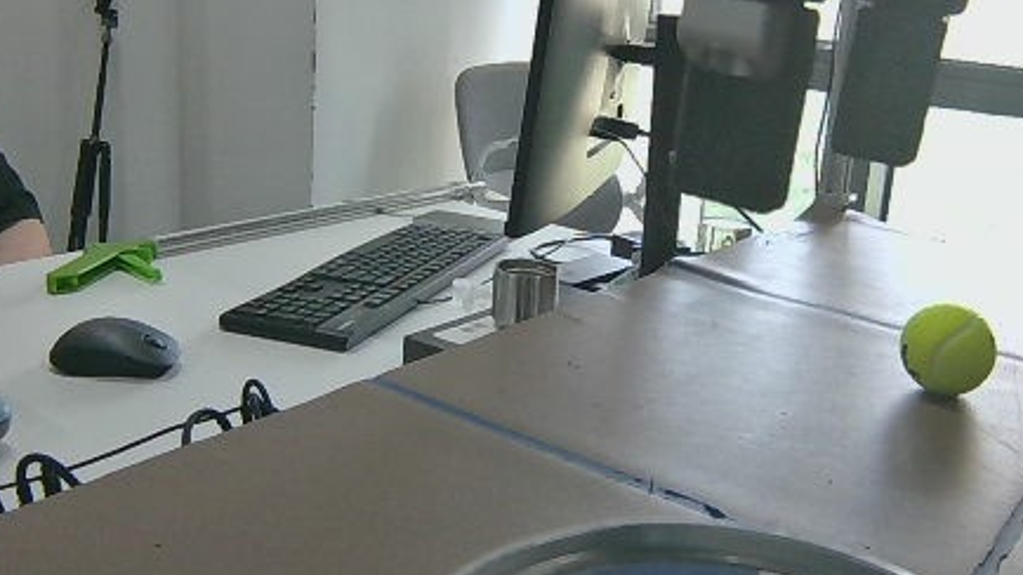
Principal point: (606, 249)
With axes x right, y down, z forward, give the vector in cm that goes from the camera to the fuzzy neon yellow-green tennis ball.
[24.1, 7.1, 77.3]
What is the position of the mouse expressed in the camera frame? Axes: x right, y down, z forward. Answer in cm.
[-44.2, 8.6, 95.7]
